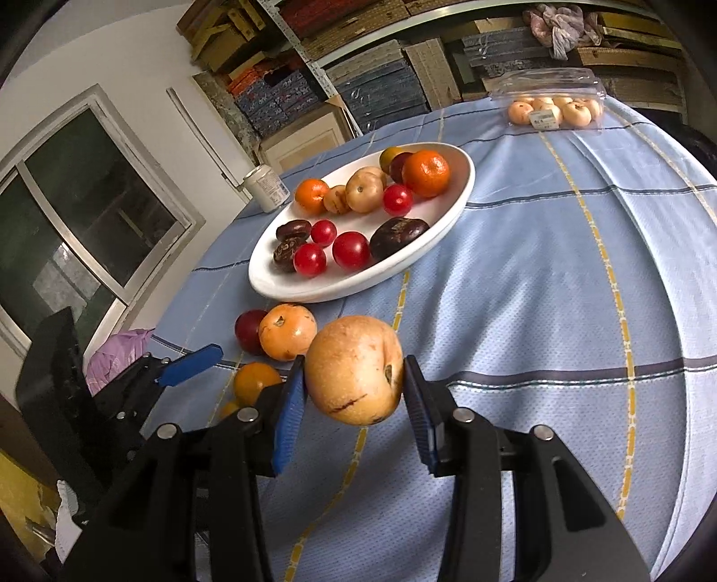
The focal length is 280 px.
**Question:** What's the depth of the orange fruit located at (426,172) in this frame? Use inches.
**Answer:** Maybe 8.9 in.

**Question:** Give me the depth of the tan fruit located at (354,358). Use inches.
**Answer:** Looks like 3.9 in.

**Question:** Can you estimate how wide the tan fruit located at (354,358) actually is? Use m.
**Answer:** 0.039 m or so.

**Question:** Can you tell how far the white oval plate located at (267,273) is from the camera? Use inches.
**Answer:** Somewhere near 11.0 in.

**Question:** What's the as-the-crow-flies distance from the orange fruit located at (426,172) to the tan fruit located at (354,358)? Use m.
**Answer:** Somewhere around 0.195 m.

